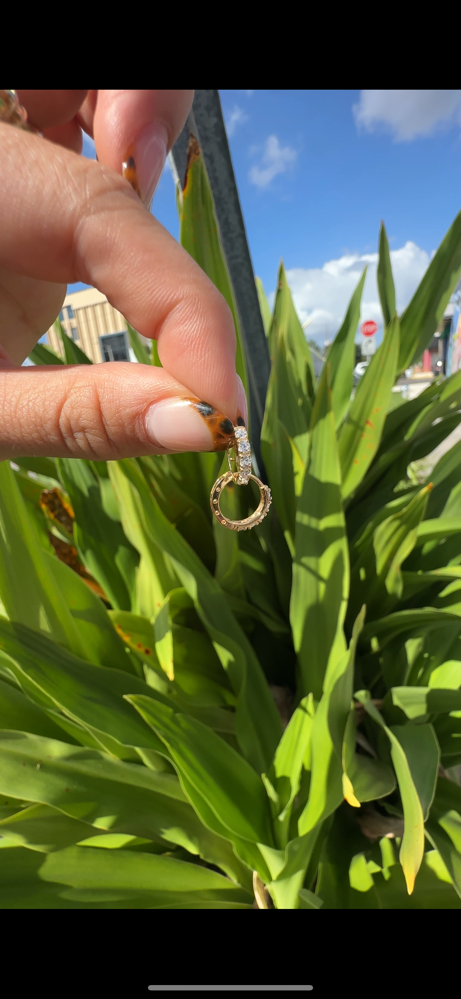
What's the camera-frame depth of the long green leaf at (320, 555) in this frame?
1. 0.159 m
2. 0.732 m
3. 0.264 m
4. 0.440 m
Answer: 2. 0.732 m
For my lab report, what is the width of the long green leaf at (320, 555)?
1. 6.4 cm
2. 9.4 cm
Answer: 1. 6.4 cm
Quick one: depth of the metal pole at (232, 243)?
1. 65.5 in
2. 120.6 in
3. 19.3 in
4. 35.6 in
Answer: 4. 35.6 in
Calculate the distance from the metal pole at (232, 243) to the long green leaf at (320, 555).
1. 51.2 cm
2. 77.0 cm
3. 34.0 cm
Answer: 1. 51.2 cm
